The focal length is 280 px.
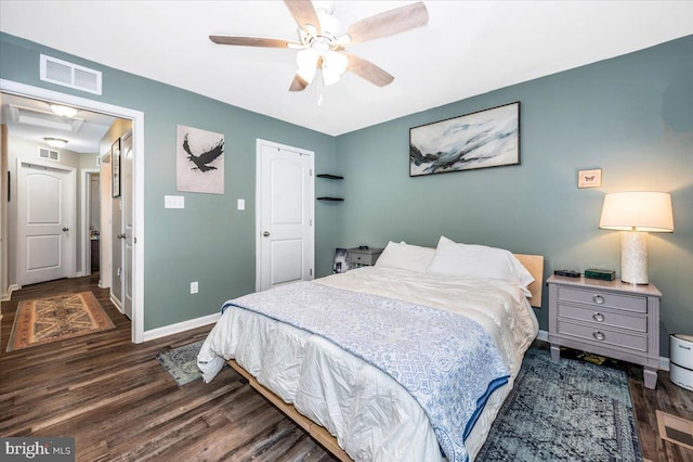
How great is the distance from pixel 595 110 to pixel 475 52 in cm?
120

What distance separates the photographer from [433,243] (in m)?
3.46

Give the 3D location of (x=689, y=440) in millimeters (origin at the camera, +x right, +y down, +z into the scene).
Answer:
(1811, 1107, 1499)

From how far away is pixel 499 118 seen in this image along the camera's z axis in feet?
9.59

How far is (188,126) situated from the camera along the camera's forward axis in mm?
2998

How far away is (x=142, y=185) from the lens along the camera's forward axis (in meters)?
2.70

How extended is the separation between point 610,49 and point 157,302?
4565mm

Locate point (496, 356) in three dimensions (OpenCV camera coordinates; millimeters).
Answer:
(787, 656, 1488)

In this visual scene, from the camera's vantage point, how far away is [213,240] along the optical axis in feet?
10.6

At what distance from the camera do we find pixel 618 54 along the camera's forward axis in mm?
2334

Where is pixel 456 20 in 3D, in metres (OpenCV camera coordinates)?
(0.74, -1.42, 1.91)

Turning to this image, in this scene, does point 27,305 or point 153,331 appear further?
point 27,305

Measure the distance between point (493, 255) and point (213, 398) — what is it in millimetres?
2531

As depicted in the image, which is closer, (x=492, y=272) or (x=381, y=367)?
(x=381, y=367)

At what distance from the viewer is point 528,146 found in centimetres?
279

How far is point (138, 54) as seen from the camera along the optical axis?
2334mm

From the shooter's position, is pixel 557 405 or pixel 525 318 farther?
pixel 525 318

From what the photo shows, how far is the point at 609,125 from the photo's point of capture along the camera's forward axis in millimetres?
2402

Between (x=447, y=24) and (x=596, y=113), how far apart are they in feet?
5.26

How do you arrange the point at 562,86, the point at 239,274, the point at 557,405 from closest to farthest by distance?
the point at 557,405
the point at 562,86
the point at 239,274

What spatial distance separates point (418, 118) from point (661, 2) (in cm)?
208

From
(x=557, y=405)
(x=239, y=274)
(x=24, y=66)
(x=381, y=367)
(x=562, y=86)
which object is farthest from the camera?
(x=239, y=274)

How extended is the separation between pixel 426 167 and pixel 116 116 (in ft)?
10.6
